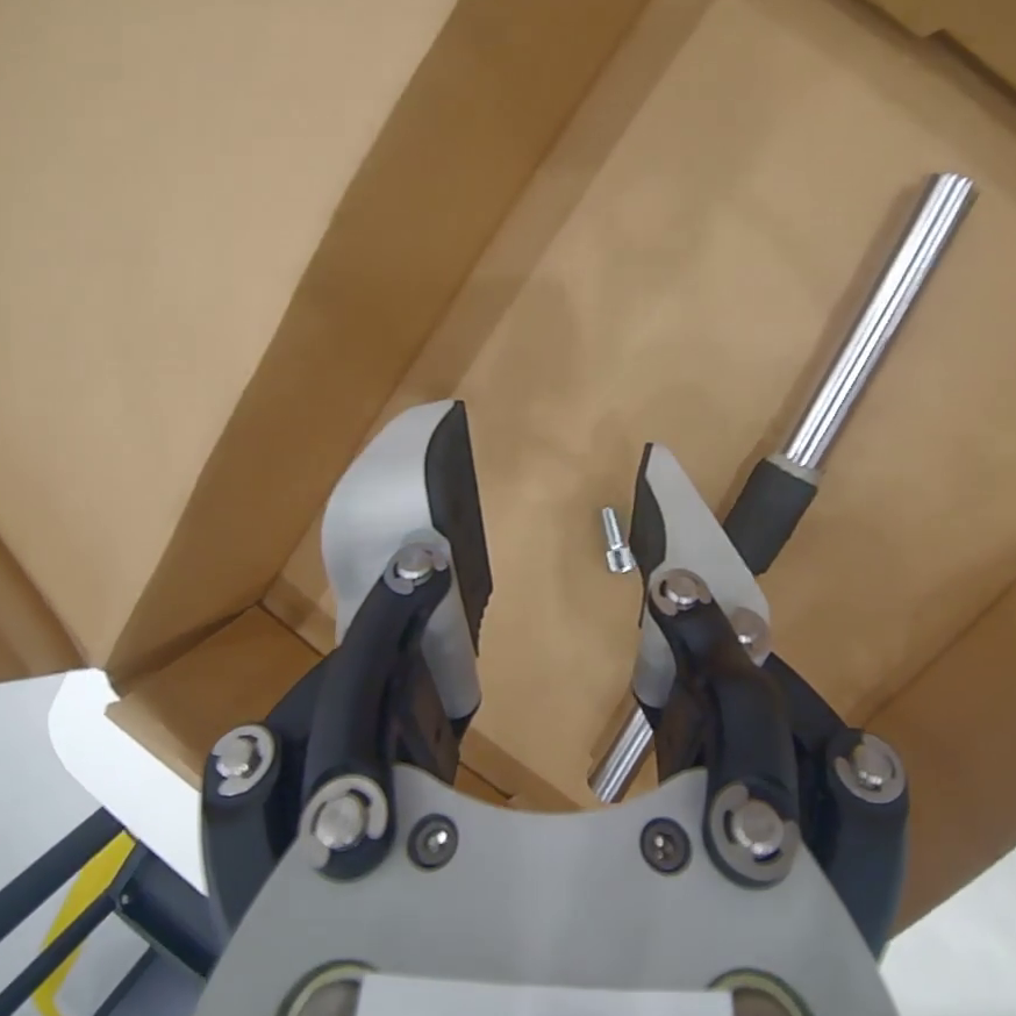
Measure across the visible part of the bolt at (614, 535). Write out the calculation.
True size ~ 2.4 cm
Endpoints: (607, 507), (624, 573)
Size in the image = sqrt((624 - 607)**2 + (573 - 507)**2) = 68 px
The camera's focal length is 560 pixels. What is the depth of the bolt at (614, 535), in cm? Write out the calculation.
Depth = focal length * true size / size in the image = 560 * 2.4 / 68 = 19.8 cm
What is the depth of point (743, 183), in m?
0.165
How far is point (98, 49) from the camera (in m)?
0.146
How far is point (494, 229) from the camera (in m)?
0.183
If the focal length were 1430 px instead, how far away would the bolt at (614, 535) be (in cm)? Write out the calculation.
Depth = focal length * true size / size in the image = 1430 * 2.4 / 68 = 50.5 cm
